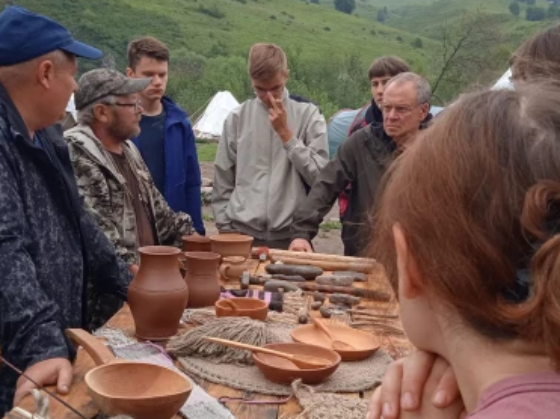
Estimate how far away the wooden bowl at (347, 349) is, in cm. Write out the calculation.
Edge pixels: (295, 327), (374, 354)
Real size across the view ≈ 26.4 cm
Size in the image = √((374 - 295)² + (354 - 327)²) = 83 px
Focal length ≈ 760 px
Distance = focal length × real size / size in the image = 760 × 26.4 / 83 = 241.7 cm
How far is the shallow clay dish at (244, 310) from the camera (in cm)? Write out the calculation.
Edge pixels: (214, 305), (268, 310)
Real size across the view ≈ 18.8 cm
Size in the image = √((268 - 214)² + (310 - 305)²) = 54 px
Distance = focal length × real size / size in the image = 760 × 18.8 / 54 = 264.6 cm
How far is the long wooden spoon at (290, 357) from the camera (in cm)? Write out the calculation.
Edge pixels: (204, 338), (330, 364)
Real size across the view ≈ 35.9 cm
Size in the image = √((330 - 204)² + (364 - 338)²) = 129 px
Distance = focal length × real size / size in the image = 760 × 35.9 / 129 = 211.5 cm
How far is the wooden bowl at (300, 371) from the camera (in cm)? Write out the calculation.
Edge pixels: (254, 363), (340, 363)
Real size across the view ≈ 23.6 cm
Size in the image = 340 - 254 = 86 px
Distance = focal length × real size / size in the image = 760 × 23.6 / 86 = 208.6 cm
